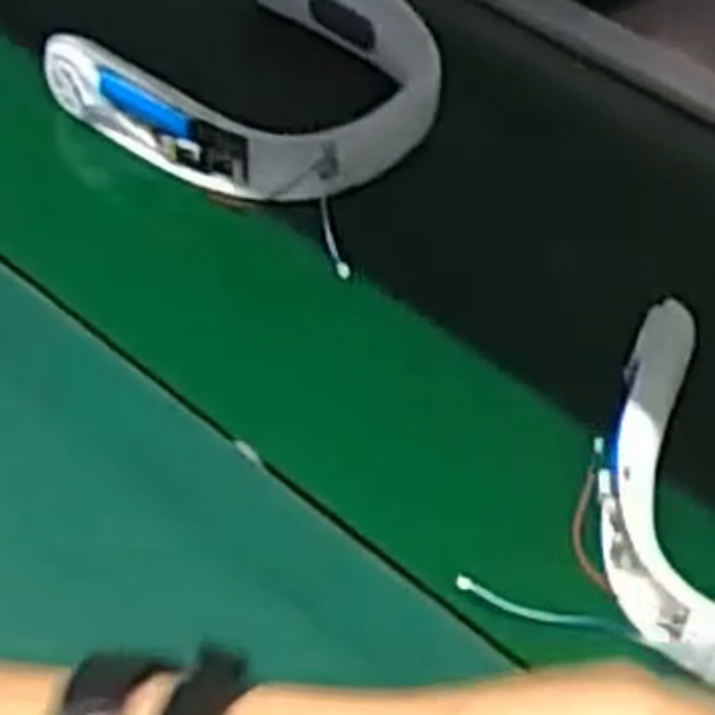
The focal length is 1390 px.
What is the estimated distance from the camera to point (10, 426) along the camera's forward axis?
0.692 meters

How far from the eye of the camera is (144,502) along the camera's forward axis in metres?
0.664

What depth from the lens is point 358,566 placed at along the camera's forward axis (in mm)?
635

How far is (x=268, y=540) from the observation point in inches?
25.45

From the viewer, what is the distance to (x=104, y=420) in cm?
69.5

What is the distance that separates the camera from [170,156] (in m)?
0.838
